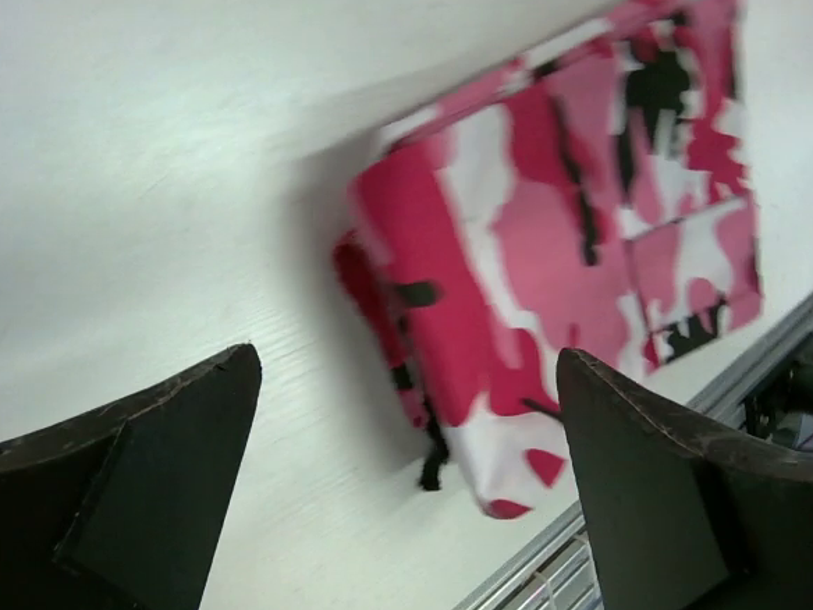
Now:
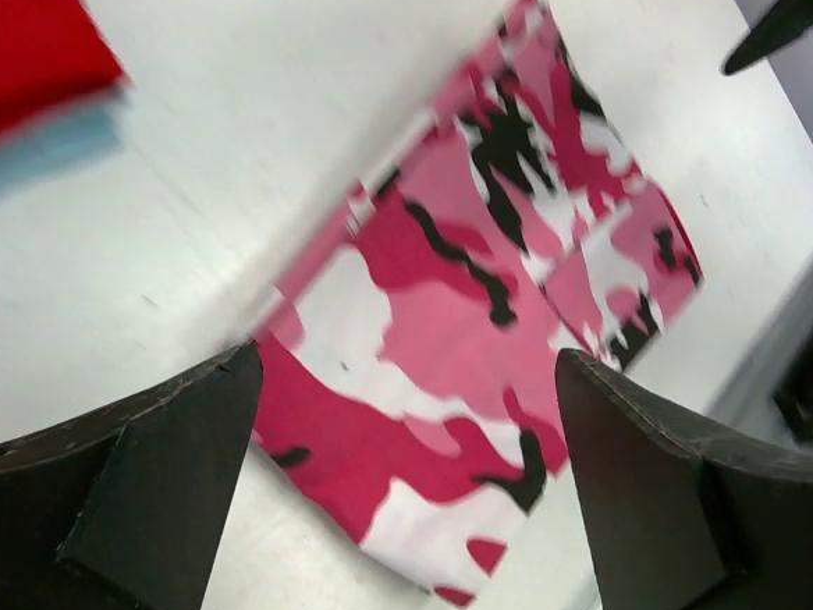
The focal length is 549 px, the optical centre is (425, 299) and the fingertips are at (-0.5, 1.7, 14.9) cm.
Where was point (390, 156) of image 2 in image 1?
[556, 48]
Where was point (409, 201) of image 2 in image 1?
[557, 99]
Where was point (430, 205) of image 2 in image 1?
[571, 111]
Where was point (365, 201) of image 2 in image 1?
[521, 74]
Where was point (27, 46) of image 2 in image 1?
out of view
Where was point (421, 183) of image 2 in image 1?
[571, 85]
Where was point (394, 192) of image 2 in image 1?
[548, 83]
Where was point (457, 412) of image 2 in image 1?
[528, 327]
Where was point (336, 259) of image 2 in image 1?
[485, 112]
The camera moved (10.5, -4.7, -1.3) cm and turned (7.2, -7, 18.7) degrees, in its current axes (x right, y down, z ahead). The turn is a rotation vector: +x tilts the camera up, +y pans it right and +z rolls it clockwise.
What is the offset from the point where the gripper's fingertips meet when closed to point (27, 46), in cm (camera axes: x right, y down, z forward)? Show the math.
In image 1: out of view, so can't triangulate
Estimated depth ≈ 25.2 cm
Right of the camera ≈ -18.6 cm
Down from the camera ≈ -11.8 cm
Offset = (right, down, depth) - fingertips = (-18.6, -11.8, 25.2) - (-0.5, 1.7, 14.9) = (-18.1, -13.5, 10.3) cm
If I closed now, would that point be between the fingertips? no
